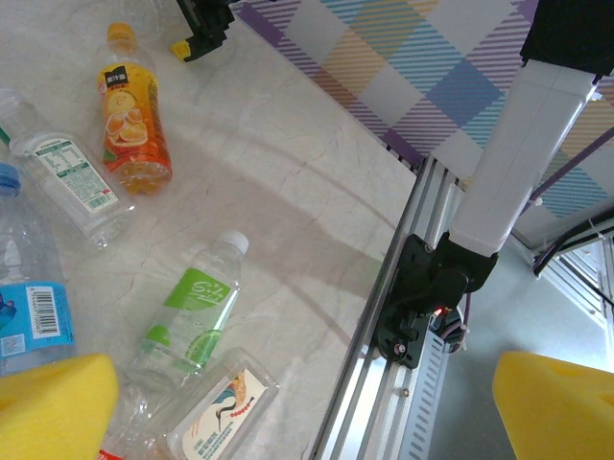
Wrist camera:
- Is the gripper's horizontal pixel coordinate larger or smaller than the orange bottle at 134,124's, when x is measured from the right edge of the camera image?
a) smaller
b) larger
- a
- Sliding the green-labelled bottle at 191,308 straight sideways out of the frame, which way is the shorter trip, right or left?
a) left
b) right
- a
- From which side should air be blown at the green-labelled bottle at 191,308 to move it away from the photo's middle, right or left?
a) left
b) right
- b
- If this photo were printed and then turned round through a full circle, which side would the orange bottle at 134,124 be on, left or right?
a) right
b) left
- b
